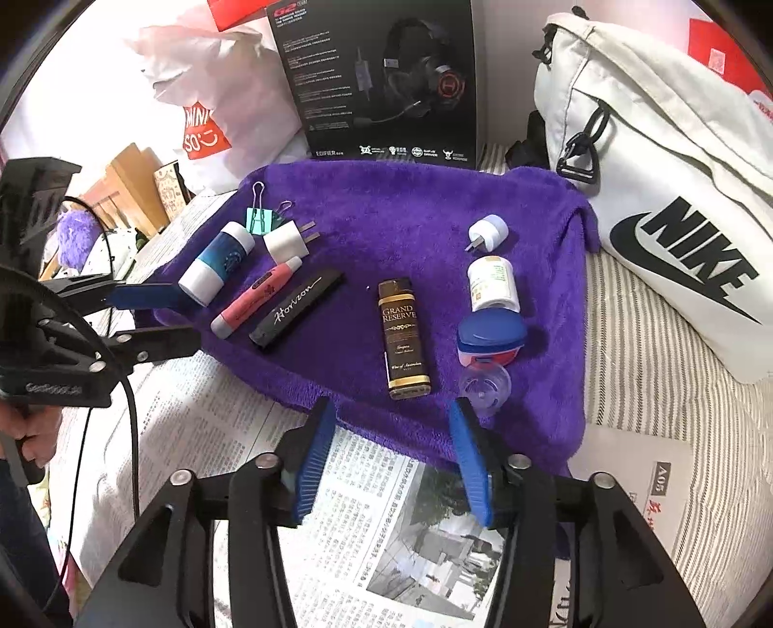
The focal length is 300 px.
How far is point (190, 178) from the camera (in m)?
0.332
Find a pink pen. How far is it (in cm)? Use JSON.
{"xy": [272, 282], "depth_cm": 21.1}
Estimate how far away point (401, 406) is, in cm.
16.0
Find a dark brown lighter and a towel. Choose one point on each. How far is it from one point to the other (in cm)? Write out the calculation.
Dark brown lighter: at (406, 369), depth ~ 16.1 cm
Towel: at (387, 219), depth ~ 24.4 cm
Gap across the image ~ 11.7 cm
Depth gap = 24.4 - 16.1 = 8.3 cm
Distance = sqrt(gap across the image**2 + depth gap**2) = sqrt(11.7**2 + 8.3**2) = 14.3 cm
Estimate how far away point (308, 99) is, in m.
0.255
